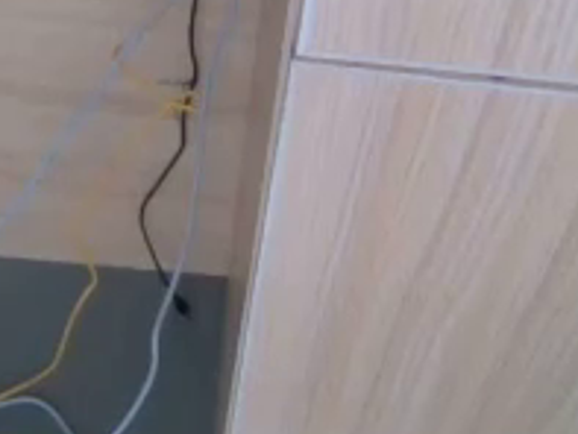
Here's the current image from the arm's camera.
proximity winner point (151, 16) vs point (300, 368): point (300, 368)
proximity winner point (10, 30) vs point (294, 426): point (294, 426)
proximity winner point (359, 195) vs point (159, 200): point (359, 195)
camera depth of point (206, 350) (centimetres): 131.9
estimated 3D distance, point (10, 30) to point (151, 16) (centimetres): 16.4
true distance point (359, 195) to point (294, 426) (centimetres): 25.2
